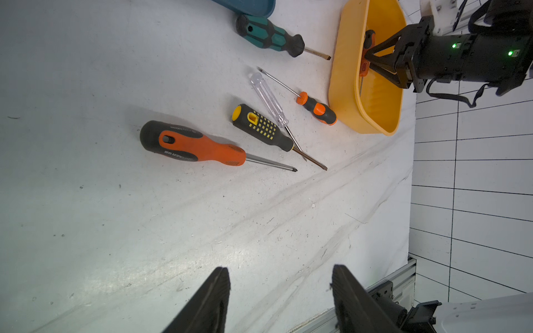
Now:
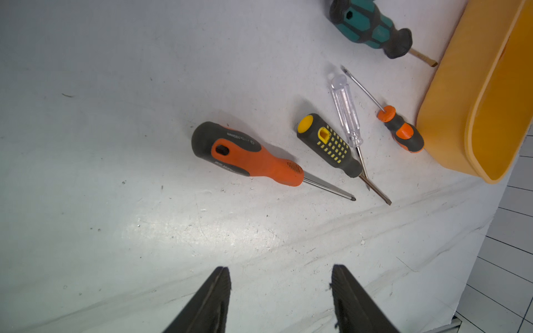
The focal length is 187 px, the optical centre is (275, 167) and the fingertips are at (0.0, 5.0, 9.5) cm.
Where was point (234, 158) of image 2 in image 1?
[180, 144]
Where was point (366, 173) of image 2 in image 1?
[300, 147]
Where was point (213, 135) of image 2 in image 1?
[158, 129]
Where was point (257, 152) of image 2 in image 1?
[200, 138]
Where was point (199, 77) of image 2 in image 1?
[137, 88]
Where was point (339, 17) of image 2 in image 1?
[243, 31]
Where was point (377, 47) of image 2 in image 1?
[280, 49]
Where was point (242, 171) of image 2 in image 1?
[191, 156]
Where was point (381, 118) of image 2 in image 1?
[299, 102]
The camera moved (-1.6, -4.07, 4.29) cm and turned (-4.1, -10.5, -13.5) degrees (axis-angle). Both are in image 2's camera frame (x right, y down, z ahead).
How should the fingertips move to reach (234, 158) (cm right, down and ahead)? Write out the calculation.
Same point in image 1: (180, 144)
Lens distortion: small
Corrected for the turn = (180, 144) rotated by (4.1, 10.5, 13.5) degrees = (227, 116)
Shift in y = 116 - 158 = -42 px
Pixels from centre = 116 - 167 = -51 px
Depth = (focal length · move down - pixels from centre · move ahead) / shift = (187 · (-4.07) - (-51) · 4.29) / (-42) = (-761.09 - (-218.79)) / (-42) = -542.3 / (-42) = 12.9 cm
Right of the camera = (x - centre x) · depth / focal length = (234 - 275) · 12.9 / 187 = -2.8 cm
Down from the camera = (y - centre y) · depth / focal length = (158 - 167) · 12.9 / 187 = -0.6 cm
Offset = (right, down, depth) - fingertips = (-2.8, -0.6, 12.9) - (0.0, 5.0, 9.5) = (-2.8, -5.6, 3.4) cm
Between the fingers? no
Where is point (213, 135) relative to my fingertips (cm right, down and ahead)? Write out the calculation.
Same point in image 1: (158, 129)
Lens distortion: small
Corrected for the turn = (158, 129) rotated by (4.1, 10.5, 13.5) degrees = (211, 98)
Shift in y = 98 - 135 = -37 px
Pixels from centre = 98 - 167 = -69 px
Depth = (focal length · move down - pixels from centre · move ahead) / shift = (187 · (-4.07) - (-69) · 4.29) / (-37) = (-761.09 - (-296.01)) / (-37) = -465.08 / (-37) = 12.6 cm
Right of the camera ≈ -4.2 cm
Down from the camera ≈ -2.0 cm
Offset = (right, down, depth) - fingertips = (-4.2, -2.0, 12.6) - (0.0, 5.0, 9.5) = (-4.2, -7.0, 3.1) cm
Between the fingers? no
